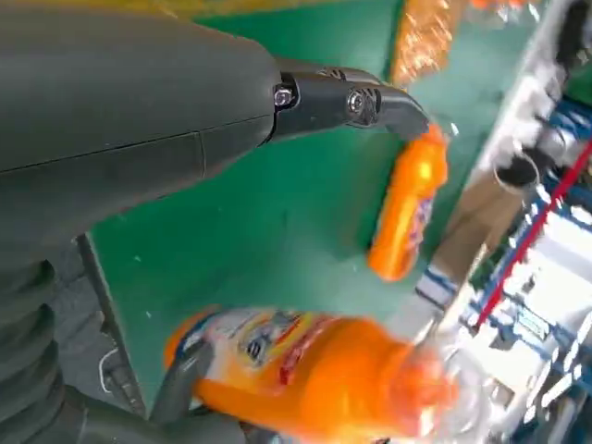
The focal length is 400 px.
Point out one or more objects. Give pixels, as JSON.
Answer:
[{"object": "held bottle", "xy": [314, 375]}]

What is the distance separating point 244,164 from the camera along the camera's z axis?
0.36m

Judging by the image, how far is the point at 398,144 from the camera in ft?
1.81

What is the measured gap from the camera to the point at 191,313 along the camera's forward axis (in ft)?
1.38

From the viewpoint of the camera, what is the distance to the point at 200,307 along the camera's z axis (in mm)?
427

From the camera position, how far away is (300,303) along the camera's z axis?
2.031ft

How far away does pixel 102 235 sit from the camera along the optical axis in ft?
0.95
